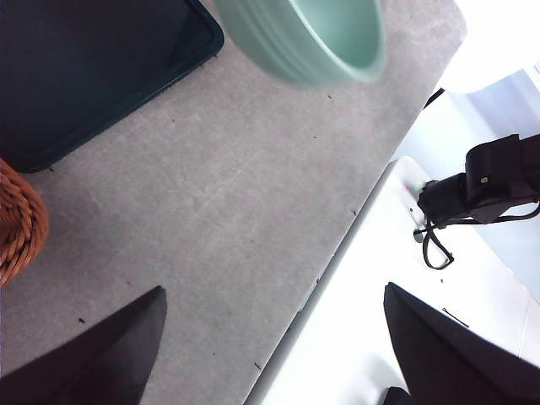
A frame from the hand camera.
For the jaws to reach the black tray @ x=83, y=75, they need to travel 17.0 centimetres to the left, 5.7 centimetres up and 25.2 centimetres forward.
The lateral offset of the basket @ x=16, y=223 from the gripper fingertips is 16.5 centimetres to the left.
The forward offset of the basket from the gripper's fingertips along the gripper's pointing direction is 11.8 centimetres.
